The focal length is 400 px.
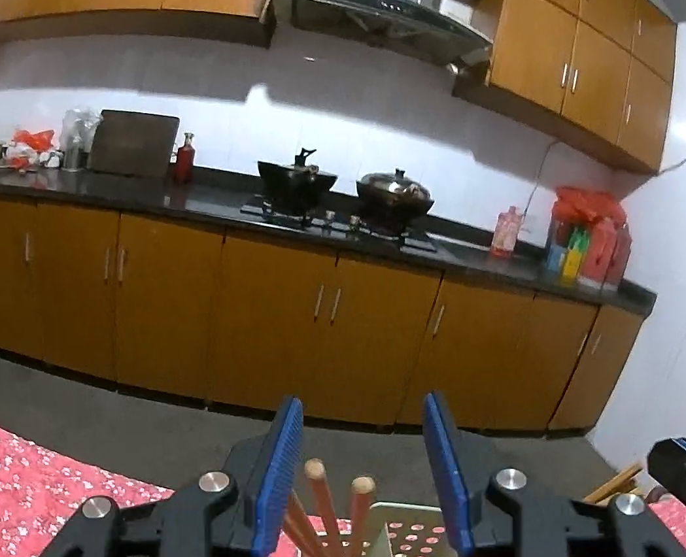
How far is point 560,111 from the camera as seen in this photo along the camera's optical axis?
4.816ft

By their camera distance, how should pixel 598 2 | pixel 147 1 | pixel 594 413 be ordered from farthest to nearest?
pixel 594 413 > pixel 598 2 > pixel 147 1

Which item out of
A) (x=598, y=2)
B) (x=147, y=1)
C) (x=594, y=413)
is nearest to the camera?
(x=147, y=1)

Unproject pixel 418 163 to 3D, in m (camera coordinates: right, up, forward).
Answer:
(0.349, 0.545, 1.834)

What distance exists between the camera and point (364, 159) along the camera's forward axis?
5.909 ft

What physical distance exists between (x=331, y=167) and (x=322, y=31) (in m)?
0.651

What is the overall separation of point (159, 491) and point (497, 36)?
1783mm

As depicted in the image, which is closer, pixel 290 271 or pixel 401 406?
pixel 290 271

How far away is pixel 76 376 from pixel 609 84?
8.865 feet

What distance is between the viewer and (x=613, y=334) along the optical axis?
1583 mm

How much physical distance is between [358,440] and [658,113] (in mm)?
2202

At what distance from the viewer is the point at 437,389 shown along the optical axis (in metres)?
1.545

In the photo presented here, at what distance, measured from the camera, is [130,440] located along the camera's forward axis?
3.865 feet

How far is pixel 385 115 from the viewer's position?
175.7 centimetres

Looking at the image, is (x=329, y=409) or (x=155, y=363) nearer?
(x=155, y=363)

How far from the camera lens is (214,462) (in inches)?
47.99

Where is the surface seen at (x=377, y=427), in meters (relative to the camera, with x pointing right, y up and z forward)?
(0.139, -0.621, 1.608)

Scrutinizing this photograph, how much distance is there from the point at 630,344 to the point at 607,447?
1.829 feet

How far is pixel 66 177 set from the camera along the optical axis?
135.9 cm

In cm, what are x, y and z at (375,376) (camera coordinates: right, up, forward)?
(12.2, -37.1, 149.2)

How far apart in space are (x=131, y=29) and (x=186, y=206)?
3.341ft

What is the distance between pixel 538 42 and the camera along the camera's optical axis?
1368 millimetres

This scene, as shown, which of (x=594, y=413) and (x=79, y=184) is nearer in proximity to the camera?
(x=79, y=184)
